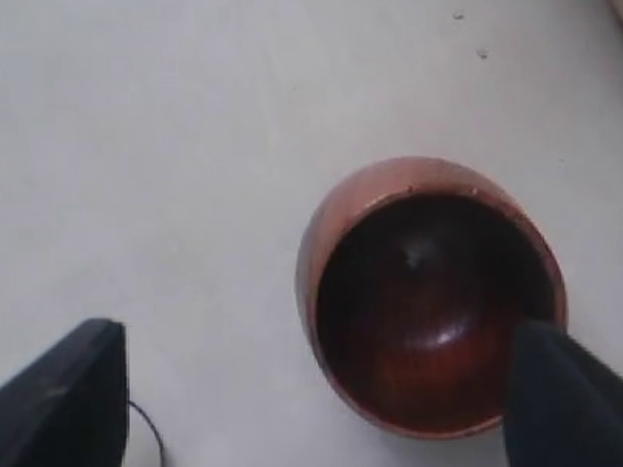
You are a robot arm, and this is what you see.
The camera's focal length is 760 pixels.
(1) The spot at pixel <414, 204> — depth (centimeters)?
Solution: Approx. 23.4 cm
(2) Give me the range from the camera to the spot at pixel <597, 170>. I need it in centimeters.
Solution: Approx. 26.3 cm
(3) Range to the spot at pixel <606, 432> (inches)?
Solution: Approx. 3.4 in
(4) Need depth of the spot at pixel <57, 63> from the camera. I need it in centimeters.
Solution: Approx. 26.6 cm
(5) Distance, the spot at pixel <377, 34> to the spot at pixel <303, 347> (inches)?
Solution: Approx. 4.5 in
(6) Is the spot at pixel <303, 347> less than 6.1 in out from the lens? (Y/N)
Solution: N
